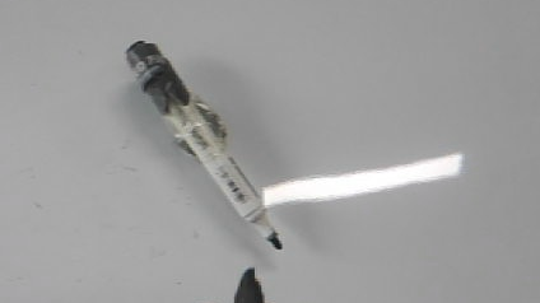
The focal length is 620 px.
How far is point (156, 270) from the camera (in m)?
0.364
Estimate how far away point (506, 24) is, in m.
0.373
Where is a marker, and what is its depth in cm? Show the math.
Pixel: (199, 127)
Endpoints: (129, 48), (265, 208)
Span in pixels = sqrt((265 - 129)**2 + (208 - 48)**2) = 210 px
Physical span ~ 11.6 cm
Depth = focal length * physical span / span in pixels = 620 * 11.6 / 210 = 34.2 cm
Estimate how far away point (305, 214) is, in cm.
36.6
